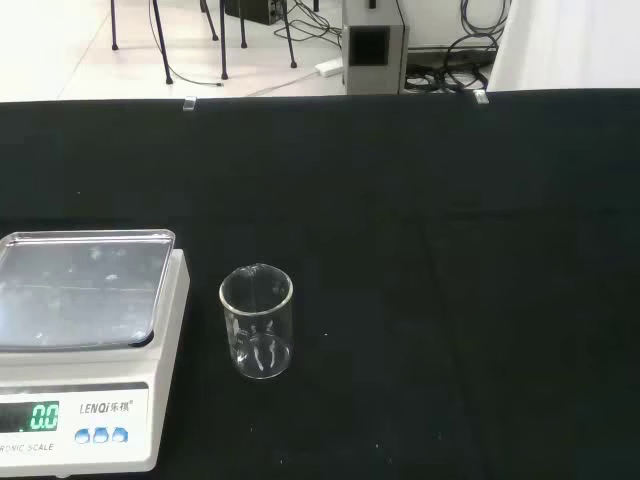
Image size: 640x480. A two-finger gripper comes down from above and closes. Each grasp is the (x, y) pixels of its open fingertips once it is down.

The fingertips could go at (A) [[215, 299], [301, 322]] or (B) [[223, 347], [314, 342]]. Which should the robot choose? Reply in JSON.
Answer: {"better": "A", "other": "slips"}

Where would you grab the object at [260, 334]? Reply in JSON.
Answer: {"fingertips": [[211, 313], [304, 303]]}

